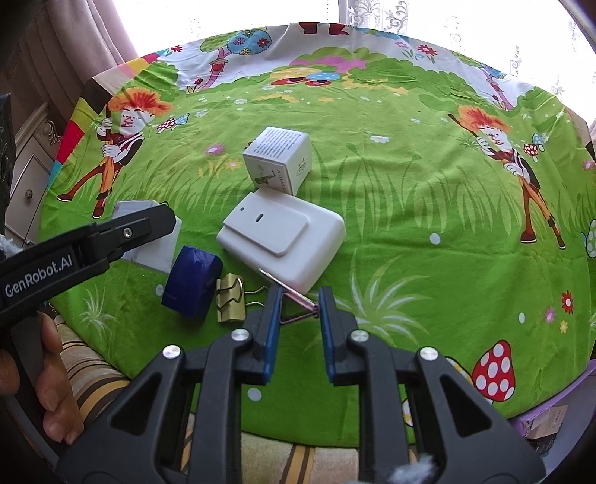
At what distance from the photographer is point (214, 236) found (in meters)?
0.18

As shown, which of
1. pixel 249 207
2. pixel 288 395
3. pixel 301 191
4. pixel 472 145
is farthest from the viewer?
pixel 472 145

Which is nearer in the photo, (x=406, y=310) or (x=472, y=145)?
(x=406, y=310)

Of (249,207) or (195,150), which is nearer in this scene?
(249,207)

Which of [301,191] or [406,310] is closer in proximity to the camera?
[406,310]

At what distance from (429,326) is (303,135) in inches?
6.79

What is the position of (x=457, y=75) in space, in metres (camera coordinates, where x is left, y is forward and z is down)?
(-0.312, 0.295, -0.312)

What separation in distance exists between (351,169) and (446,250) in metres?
0.11

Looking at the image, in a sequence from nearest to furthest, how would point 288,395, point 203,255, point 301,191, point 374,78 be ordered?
point 288,395 < point 203,255 < point 301,191 < point 374,78

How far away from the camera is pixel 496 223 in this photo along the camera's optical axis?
16.3 centimetres

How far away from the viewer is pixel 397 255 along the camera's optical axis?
0.16 m

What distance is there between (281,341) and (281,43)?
51.4 cm

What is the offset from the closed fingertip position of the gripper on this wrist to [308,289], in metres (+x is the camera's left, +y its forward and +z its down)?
(-0.004, 0.014, 0.001)

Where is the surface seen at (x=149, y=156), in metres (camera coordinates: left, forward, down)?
(0.209, 0.253, -0.104)

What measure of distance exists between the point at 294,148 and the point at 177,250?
12.9cm

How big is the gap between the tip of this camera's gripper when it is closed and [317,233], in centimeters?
4.0

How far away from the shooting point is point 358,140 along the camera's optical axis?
0.22m

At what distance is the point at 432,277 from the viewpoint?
14.9cm

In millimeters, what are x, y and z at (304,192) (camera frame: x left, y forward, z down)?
(-2, 195, -34)

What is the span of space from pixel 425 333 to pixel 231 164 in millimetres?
228

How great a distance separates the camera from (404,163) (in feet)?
0.67

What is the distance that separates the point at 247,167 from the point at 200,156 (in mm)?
93

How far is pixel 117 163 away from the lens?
25.6 centimetres

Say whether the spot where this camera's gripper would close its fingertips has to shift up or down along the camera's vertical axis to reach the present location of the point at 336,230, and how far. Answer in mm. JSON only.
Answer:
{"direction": "up", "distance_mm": 37}

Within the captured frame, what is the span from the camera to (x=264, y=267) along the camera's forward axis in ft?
0.46

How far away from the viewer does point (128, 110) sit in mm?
276

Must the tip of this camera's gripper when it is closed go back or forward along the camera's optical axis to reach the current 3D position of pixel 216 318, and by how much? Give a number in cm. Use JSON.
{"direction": "forward", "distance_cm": 2.0}
